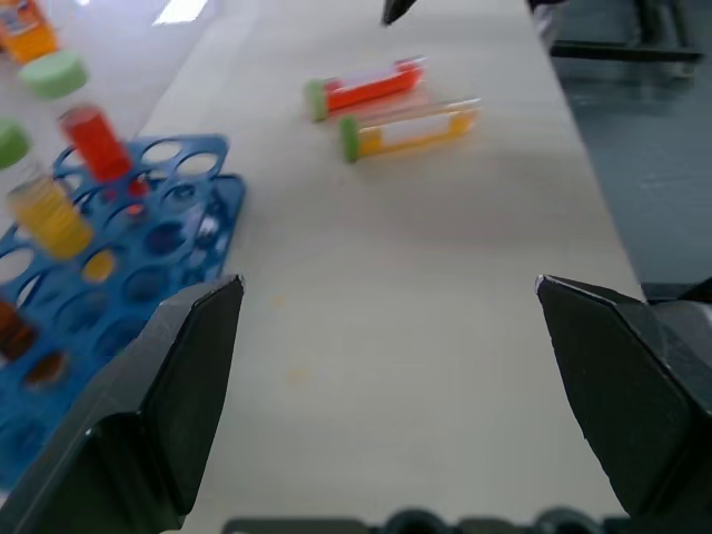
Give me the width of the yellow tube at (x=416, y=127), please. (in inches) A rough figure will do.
1 inch
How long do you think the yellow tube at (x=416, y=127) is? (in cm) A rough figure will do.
That's around 11 centimetres.
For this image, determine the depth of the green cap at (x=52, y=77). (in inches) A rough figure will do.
That's 10 inches.
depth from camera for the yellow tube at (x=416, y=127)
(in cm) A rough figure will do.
35 centimetres, roughly.
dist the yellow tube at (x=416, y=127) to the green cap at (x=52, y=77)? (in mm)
Just about 241 millimetres.
